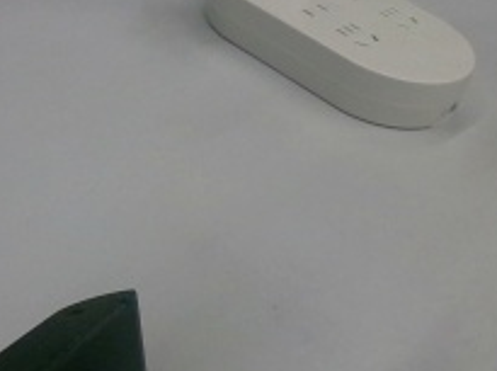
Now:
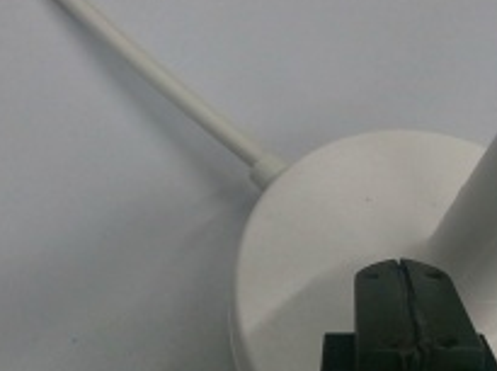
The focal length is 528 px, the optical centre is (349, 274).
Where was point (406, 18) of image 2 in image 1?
out of view
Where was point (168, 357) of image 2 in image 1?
[179, 13]
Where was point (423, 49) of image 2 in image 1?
out of view
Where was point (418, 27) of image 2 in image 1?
out of view
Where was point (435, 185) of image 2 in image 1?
out of view
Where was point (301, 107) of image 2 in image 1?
out of view
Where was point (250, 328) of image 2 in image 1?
out of view
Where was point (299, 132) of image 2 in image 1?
out of view
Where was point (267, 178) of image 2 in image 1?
out of view
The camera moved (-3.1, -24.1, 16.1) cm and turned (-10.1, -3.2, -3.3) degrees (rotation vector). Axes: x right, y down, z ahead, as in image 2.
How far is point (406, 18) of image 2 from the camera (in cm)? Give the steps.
In image 1: out of view, so can't triangulate
Depth by eye ≈ 21.8 cm
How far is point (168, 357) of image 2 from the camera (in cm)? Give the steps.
In image 1: (179, 13)
Lens distortion: small
With the camera's turn undone = (179, 13) rotated by (10.1, 3.2, 3.3) degrees = (213, -119)
Shift in y = -119 − 357 = -476 px
Pixels from centre = -119 − 274 = -393 px
Depth = (focal length × move down − pixels from centre × move ahead) / shift = (528 × (-24.1) − (-393) × 16.1) / (-476) = (-12724.8 − (-6327.3)) / (-476) = -6397.5 / (-476) = 13.4 cm
